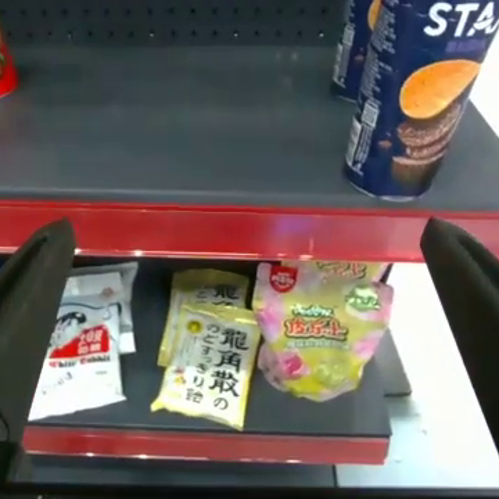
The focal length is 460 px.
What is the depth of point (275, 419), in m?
0.66
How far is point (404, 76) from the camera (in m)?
0.26
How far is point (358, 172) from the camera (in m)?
0.32
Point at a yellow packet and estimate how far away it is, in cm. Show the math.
Pixel: (204, 390)
Opposite edges: (175, 355), (251, 371)
Apparent size = sqrt((251 - 175)^2 + (371 - 355)^2) = 78 px
Physical size: about 11.9 cm
Distance from the camera = focal length * physical size / apparent size = 460 * 11.9 / 78 = 70.2 cm
